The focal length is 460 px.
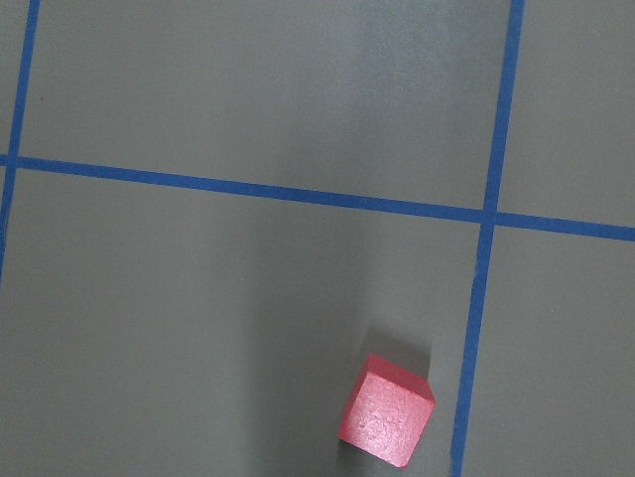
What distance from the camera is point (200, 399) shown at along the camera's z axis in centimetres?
37.4

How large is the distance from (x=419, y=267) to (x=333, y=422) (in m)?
0.139

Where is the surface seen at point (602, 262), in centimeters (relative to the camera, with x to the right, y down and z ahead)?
(21.0, 1.9, 33.6)

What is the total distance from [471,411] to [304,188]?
215 mm

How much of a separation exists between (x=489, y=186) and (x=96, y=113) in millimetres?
327

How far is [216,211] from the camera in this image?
374 mm

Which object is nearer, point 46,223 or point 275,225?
point 275,225

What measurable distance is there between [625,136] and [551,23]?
0.330ft

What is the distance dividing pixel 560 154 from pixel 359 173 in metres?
0.149

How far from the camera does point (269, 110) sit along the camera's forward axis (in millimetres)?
369

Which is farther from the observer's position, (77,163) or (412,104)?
(77,163)

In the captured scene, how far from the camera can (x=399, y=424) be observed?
1.000 ft

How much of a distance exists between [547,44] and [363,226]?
0.633 feet

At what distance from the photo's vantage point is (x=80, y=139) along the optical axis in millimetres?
389

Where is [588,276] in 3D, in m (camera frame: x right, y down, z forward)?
(0.200, 0.029, 0.337)

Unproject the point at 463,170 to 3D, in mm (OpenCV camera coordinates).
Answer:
(111, -51, 349)

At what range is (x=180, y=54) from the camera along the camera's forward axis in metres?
0.379

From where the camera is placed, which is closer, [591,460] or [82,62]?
[591,460]

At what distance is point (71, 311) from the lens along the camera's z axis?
1.277 ft

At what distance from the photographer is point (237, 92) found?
0.372 meters

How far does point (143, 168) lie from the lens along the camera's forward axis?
382 mm
